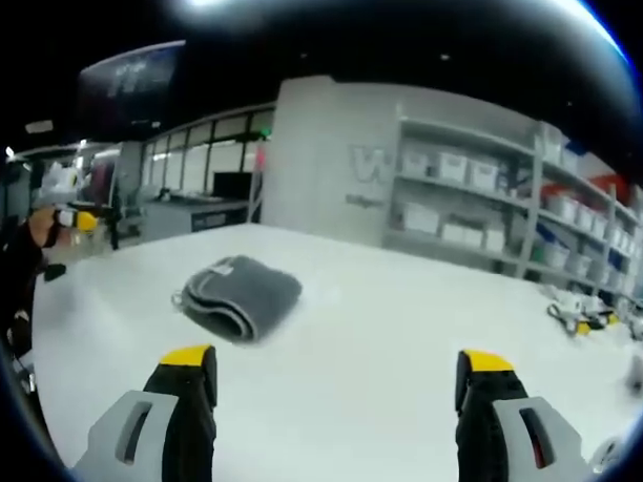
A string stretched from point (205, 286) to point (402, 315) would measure 395 millimetres.
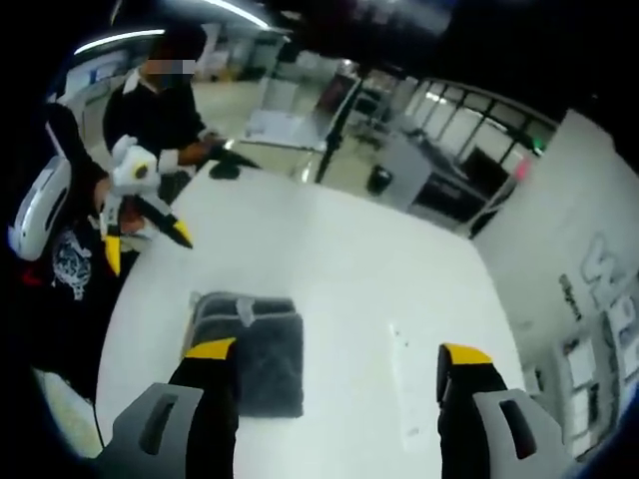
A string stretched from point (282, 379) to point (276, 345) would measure 50 millimetres.
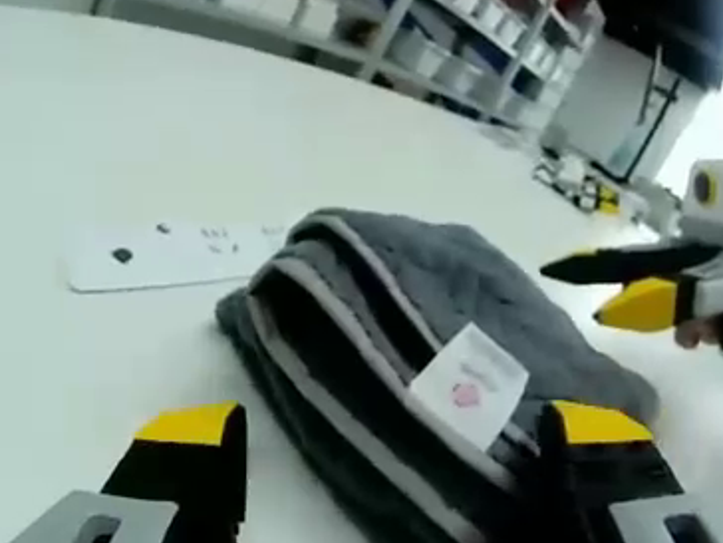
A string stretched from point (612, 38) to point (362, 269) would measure 6531 millimetres.
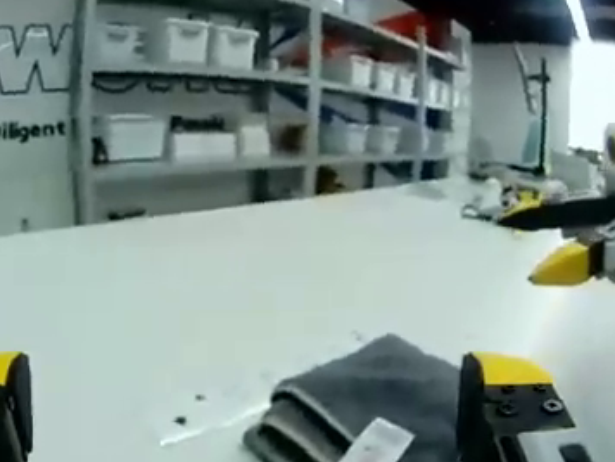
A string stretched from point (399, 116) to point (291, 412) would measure 4262 millimetres.
